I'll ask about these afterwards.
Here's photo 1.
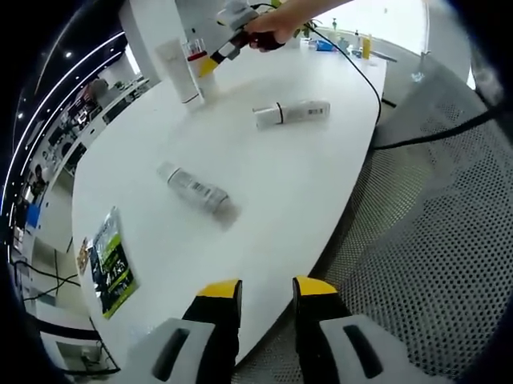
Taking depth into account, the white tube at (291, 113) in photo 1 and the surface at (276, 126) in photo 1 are 3.1 centimeters apart.
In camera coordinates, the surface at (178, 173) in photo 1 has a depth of 18.0 centimeters.
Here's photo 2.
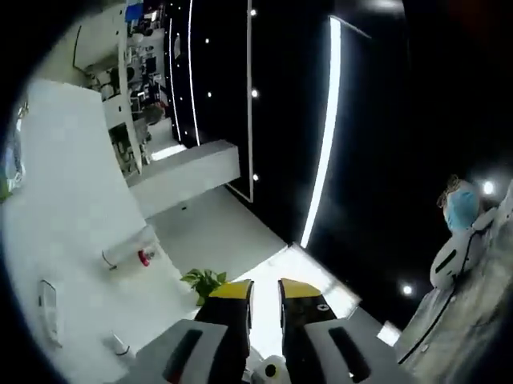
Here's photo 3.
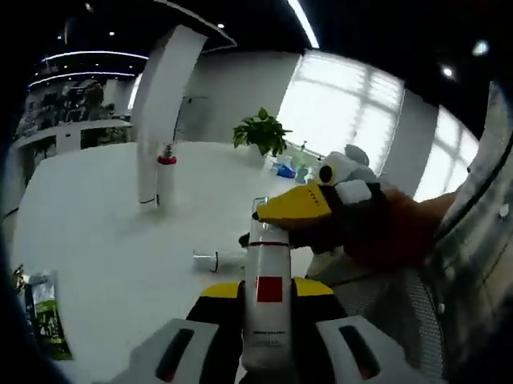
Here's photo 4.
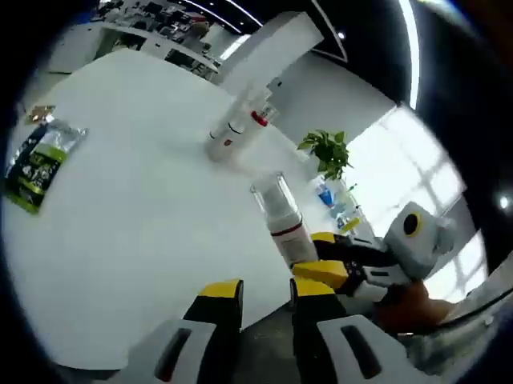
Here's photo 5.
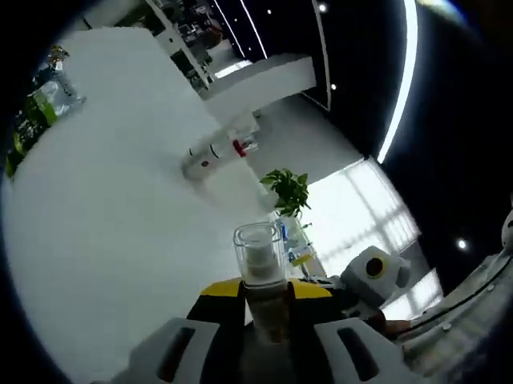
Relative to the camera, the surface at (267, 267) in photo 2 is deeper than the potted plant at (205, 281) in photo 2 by 171.5 centimeters.
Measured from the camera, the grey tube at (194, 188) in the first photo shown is 16.4 centimeters away.
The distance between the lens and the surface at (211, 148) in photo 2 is 293.3 centimeters.
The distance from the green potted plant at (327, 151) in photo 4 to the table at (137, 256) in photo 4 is 110.1 centimeters.
